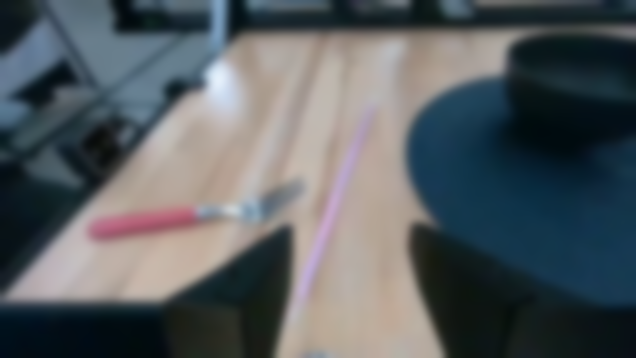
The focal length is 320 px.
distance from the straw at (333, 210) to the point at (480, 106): 9 in
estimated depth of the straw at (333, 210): 11 in
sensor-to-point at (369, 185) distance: 12 in
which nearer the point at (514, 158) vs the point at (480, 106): the point at (514, 158)
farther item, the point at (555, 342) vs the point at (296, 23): the point at (296, 23)
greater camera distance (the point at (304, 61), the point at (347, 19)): the point at (347, 19)
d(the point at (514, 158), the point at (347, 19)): 17 in
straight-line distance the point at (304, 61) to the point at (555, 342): 20 in
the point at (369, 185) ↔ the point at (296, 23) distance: 17 in
